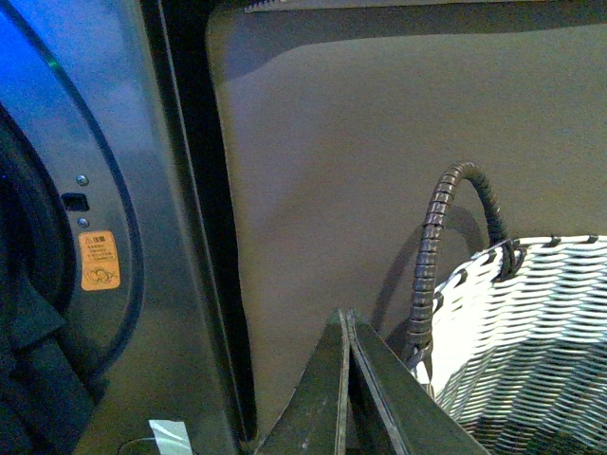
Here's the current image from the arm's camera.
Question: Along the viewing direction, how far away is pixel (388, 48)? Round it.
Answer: ~0.25 metres

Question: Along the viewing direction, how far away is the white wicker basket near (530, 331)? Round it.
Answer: ~0.37 metres

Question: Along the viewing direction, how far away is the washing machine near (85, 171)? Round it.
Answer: ~0.30 metres

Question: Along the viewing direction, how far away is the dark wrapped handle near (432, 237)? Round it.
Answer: ~0.20 metres

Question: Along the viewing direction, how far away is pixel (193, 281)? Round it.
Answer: ~0.35 metres

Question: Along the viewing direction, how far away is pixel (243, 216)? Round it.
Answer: ~0.33 metres

